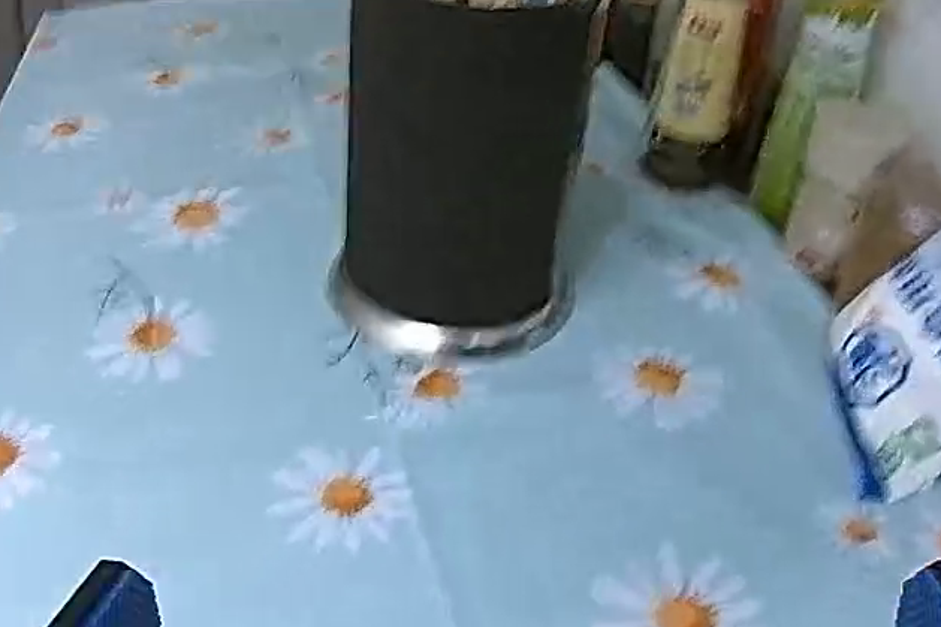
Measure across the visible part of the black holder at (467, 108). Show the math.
Real span ≈ 9.6 cm
Edge pixels: (349, 146), (573, 172)
Span in the image = √((573 − 349)² + (172 − 146)²) = 226 px
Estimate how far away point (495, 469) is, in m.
0.36
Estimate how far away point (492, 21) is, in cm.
33.0
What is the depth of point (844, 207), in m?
0.46
